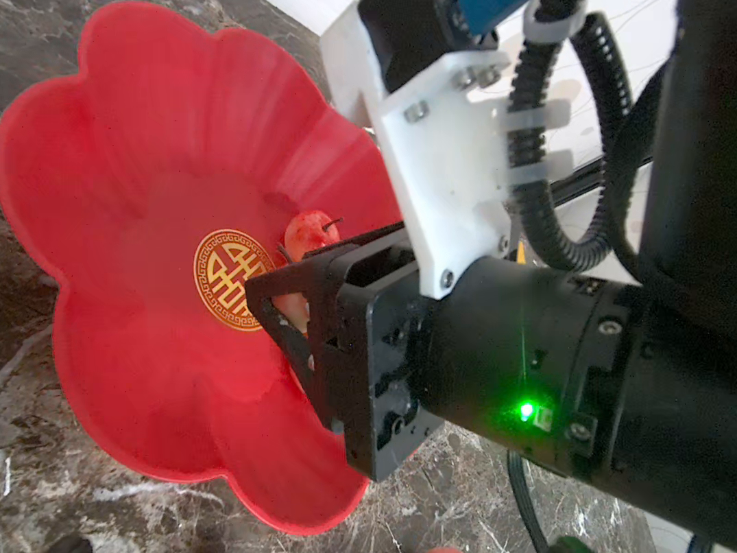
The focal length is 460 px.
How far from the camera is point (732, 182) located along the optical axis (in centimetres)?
9.1

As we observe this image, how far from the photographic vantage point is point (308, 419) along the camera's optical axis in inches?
9.93

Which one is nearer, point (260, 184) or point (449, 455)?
point (260, 184)

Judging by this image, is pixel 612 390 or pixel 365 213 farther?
pixel 365 213

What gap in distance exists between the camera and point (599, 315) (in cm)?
13.2

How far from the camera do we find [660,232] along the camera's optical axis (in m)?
0.107

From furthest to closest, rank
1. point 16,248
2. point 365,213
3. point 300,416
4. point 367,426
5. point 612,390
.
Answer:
1. point 365,213
2. point 300,416
3. point 16,248
4. point 367,426
5. point 612,390

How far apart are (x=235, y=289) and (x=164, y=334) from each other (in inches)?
2.06

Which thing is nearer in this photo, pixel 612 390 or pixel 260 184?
pixel 612 390

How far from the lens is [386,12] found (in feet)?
0.460

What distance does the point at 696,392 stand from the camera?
0.374ft

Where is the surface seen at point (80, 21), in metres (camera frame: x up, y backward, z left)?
(0.133, -0.246, 0.161)

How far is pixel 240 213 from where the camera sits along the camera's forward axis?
0.284 m

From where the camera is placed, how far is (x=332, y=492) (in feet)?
0.697

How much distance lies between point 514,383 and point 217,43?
22.5 cm

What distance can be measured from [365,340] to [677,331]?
0.250 feet

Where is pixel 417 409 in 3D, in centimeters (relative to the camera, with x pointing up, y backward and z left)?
(-4.4, -16.3, -1.6)

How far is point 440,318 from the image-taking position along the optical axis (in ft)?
0.494

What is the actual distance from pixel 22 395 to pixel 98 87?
124 millimetres

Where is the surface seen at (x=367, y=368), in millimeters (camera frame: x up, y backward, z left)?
(-26, -137, 1)

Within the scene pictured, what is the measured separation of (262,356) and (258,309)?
5.5cm

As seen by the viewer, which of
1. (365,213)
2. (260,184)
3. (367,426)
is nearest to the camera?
(367,426)

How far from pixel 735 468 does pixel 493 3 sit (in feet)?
0.395
